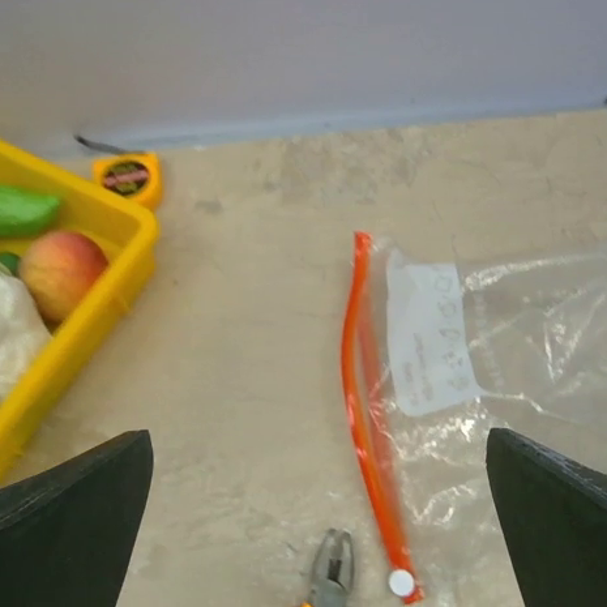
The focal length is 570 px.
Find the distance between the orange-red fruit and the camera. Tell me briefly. The orange-red fruit sits about 15.6 inches away.
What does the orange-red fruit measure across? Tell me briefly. Something like 2.0 inches.
